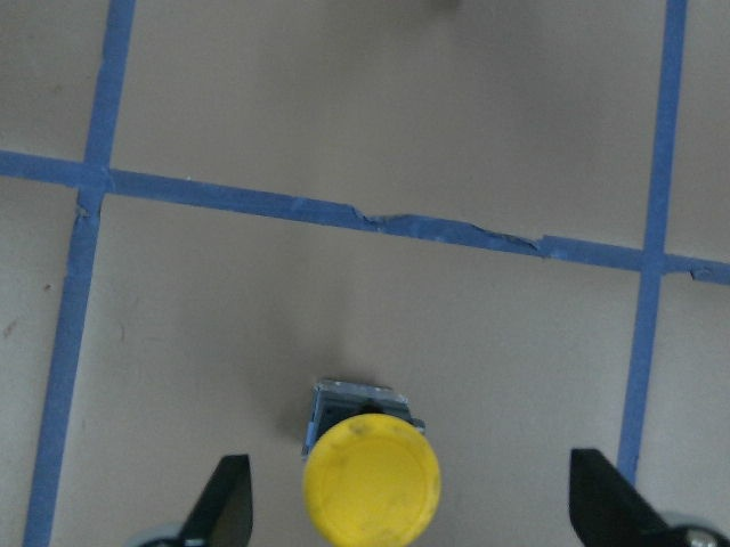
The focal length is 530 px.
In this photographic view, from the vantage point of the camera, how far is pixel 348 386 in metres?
0.212

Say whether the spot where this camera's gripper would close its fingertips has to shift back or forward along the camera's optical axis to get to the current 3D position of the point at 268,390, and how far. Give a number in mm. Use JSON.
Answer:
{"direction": "forward", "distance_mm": 57}

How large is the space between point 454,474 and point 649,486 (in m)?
0.088

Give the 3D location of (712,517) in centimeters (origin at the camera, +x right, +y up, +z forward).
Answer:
(15.5, -11.0, 23.6)

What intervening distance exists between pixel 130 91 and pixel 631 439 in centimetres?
25.7

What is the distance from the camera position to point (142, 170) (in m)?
0.213

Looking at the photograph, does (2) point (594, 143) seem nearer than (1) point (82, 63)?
No

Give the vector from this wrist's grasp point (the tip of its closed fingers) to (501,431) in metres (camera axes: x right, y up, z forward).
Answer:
(0.045, -0.010, 0.066)

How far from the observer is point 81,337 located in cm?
21.0

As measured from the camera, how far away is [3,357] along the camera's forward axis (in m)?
0.206

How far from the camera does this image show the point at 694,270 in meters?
0.235

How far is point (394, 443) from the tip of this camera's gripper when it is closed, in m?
0.020

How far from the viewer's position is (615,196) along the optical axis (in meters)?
0.232

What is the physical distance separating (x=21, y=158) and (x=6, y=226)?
27mm

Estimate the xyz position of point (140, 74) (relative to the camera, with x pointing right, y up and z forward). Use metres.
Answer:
(-0.091, 0.080, 0.213)

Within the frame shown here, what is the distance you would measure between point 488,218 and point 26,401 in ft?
0.658

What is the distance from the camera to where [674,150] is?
0.771ft

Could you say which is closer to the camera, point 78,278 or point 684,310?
point 78,278

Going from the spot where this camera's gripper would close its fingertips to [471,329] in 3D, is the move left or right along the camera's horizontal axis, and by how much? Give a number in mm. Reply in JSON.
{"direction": "right", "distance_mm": 32}

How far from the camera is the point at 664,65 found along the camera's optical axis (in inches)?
9.25

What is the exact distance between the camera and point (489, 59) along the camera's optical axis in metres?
0.227

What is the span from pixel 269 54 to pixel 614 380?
202 millimetres

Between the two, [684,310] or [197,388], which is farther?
[684,310]

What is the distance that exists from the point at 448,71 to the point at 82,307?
0.178m

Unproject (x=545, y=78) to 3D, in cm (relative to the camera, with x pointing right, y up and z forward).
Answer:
(7.7, 8.5, 22.9)
